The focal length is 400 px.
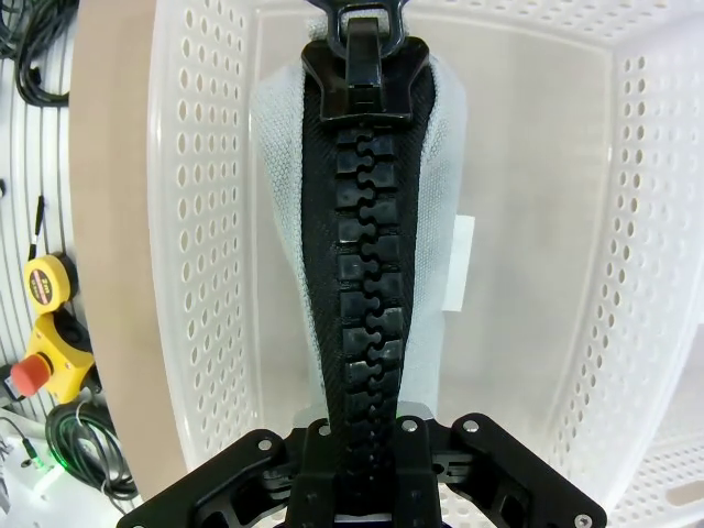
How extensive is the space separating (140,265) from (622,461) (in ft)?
0.94

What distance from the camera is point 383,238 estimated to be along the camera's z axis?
87 millimetres

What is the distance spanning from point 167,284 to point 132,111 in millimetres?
123

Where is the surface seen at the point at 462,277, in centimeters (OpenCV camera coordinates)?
(5.6, 0.3, 20.0)

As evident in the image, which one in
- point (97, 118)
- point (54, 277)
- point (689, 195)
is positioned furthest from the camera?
point (54, 277)

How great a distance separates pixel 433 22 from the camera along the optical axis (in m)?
0.16

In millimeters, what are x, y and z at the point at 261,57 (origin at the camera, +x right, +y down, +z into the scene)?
(-45, -105, 174)

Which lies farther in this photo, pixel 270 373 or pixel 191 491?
pixel 270 373

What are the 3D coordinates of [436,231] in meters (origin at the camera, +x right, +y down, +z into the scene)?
(0.022, -0.011, 0.106)

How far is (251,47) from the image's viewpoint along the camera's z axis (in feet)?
0.56

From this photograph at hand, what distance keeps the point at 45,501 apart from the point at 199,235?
20.43 inches

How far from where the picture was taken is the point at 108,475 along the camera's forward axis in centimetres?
41.9

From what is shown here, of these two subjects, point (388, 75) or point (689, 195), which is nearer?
point (388, 75)

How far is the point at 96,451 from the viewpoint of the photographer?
425 millimetres

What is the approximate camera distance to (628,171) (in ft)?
0.54

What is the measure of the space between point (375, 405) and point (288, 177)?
0.06 meters

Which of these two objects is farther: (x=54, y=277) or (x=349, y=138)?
(x=54, y=277)

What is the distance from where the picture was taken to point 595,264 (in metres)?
0.19

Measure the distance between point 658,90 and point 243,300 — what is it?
0.23 m

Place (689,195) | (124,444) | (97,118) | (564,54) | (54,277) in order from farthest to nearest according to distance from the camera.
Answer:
1. (54,277)
2. (124,444)
3. (97,118)
4. (564,54)
5. (689,195)

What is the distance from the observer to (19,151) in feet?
1.08

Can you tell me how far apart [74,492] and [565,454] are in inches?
23.29

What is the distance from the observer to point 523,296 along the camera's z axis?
201mm
